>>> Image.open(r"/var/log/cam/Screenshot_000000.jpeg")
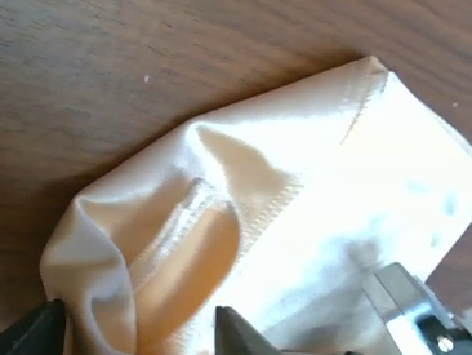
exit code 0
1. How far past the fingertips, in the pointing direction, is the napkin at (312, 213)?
about 7.9 centimetres
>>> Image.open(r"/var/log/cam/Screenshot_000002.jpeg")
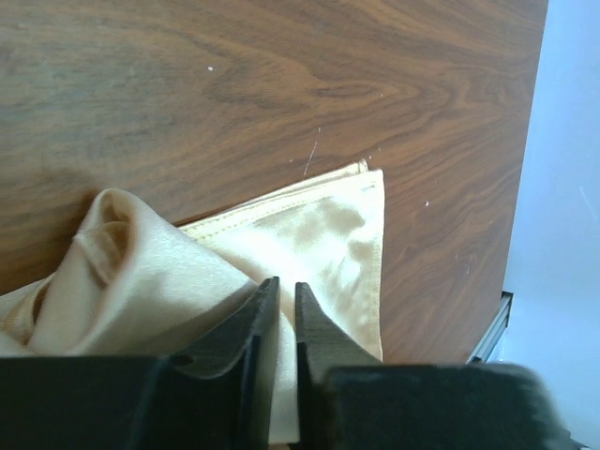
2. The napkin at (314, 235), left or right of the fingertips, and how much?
right by 1.3 centimetres
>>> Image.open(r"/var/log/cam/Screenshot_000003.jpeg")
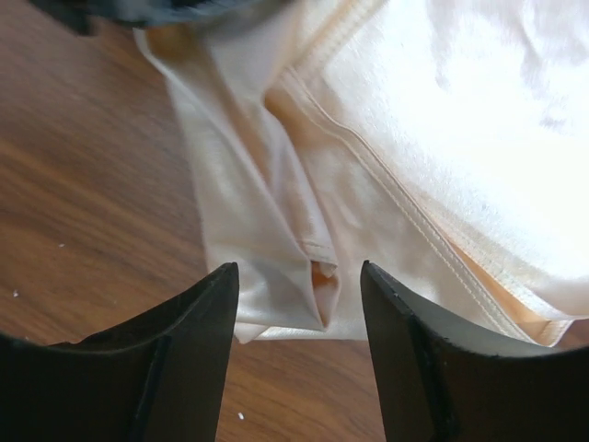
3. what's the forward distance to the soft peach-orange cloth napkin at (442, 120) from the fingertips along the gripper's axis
about 5.8 centimetres
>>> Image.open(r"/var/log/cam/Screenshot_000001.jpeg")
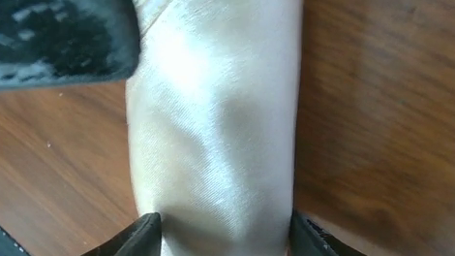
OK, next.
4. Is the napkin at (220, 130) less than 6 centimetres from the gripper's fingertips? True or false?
true
